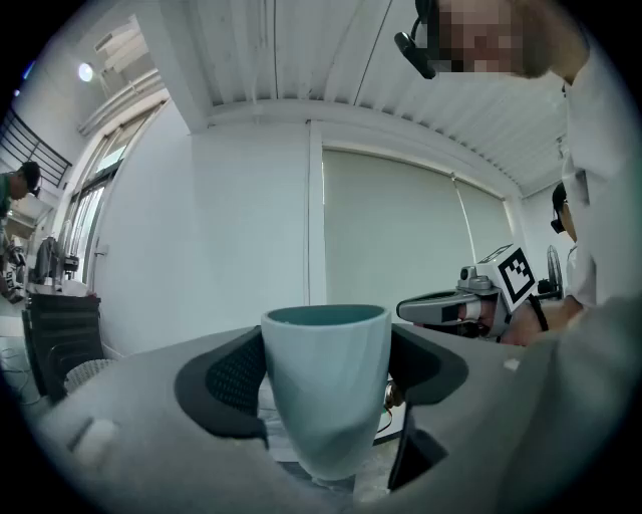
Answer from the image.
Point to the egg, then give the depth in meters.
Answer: Not in the image.
